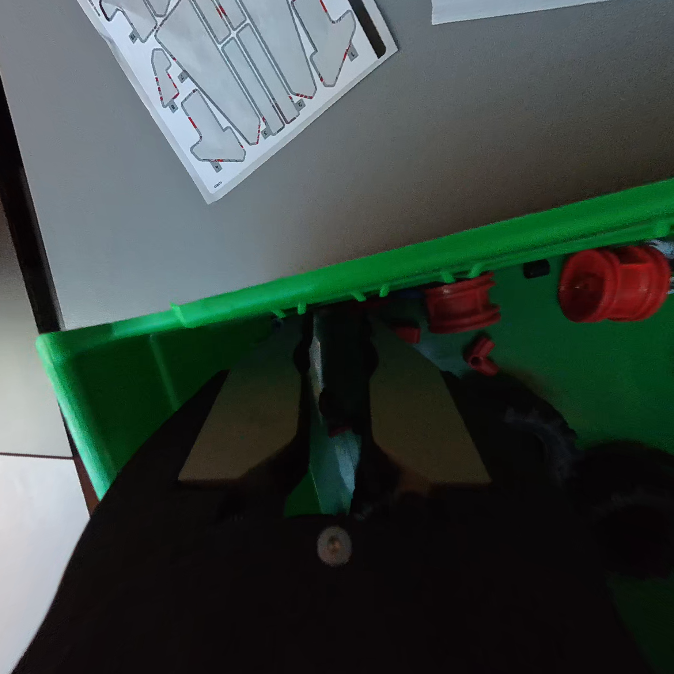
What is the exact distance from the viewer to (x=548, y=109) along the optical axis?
0.413ft

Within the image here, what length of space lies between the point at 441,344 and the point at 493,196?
0.072 m

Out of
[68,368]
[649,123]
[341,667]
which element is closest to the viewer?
[341,667]

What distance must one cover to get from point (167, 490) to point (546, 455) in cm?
15.3

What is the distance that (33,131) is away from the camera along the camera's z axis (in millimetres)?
159

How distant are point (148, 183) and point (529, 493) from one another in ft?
0.669

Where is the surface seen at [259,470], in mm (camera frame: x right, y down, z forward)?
(-17, 30, 65)

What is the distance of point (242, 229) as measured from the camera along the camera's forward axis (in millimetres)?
156

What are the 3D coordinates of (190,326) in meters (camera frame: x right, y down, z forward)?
(-0.032, -0.002, 0.064)

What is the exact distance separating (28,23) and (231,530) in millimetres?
248

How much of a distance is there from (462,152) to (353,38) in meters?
0.068

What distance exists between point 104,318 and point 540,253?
0.728 ft

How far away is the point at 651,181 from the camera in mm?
126

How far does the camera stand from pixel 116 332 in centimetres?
7.0

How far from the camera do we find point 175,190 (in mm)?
156

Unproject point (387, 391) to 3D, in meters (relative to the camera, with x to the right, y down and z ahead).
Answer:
(0.015, 0.016, 0.086)

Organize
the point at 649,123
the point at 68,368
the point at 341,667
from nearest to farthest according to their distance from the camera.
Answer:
the point at 341,667 < the point at 68,368 < the point at 649,123

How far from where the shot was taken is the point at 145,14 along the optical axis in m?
0.138

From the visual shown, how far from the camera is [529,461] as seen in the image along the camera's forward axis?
0.067 metres

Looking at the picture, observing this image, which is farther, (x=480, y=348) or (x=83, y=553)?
(x=480, y=348)

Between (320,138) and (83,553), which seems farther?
(320,138)

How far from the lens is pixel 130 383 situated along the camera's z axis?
80 mm

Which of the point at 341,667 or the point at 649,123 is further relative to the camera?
the point at 649,123
